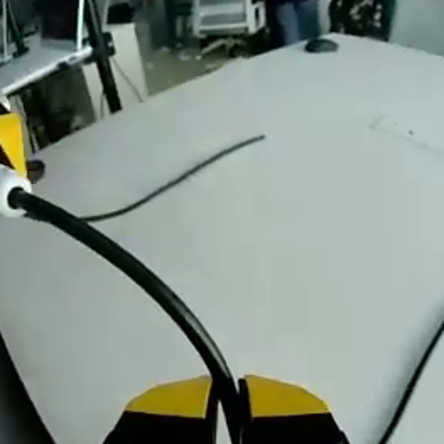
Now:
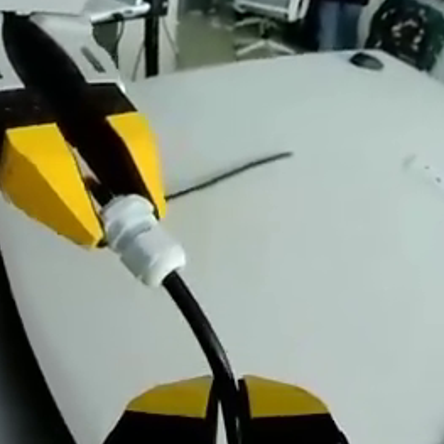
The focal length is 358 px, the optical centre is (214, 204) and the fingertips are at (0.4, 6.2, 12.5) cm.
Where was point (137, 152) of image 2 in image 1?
[3, 136]
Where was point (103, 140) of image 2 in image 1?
out of view
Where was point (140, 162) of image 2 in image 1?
[4, 142]
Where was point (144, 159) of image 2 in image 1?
[8, 139]
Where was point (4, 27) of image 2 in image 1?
out of view
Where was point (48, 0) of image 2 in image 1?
out of view
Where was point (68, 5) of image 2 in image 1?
out of view
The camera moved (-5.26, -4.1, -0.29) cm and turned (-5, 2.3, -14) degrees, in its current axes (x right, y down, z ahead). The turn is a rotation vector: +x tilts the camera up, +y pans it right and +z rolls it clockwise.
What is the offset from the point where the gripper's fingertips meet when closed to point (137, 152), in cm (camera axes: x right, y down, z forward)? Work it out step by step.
In image 1: (3, 136)
Lens distortion: too large to triangulate
Estimated depth ≈ 14.0 cm
Right of the camera = (x − centre x) × depth / focal length = (137 − 214) × 14.0 / 358 = -3.0 cm
Down from the camera = (y − centre y) × depth / focal length = (152 − 204) × 14.0 / 358 = -2.0 cm
Offset = (right, down, depth) − fingertips = (-3.0, -2.0, 14.0) − (0.4, 6.2, 12.5) = (-3.4, -8.2, 1.5) cm
Would the fingertips close on that exact spot? no
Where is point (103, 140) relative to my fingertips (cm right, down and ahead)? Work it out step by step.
In image 1: out of view, so can't triangulate
Estimated depth ≈ 14.1 cm
Right of the camera ≈ -4.6 cm
Down from the camera ≈ -2.6 cm
Offset = (right, down, depth) − fingertips = (-4.6, -2.6, 14.1) − (0.4, 6.2, 12.5) = (-5.0, -8.8, 1.6) cm
Would the fingertips close on that exact spot? no
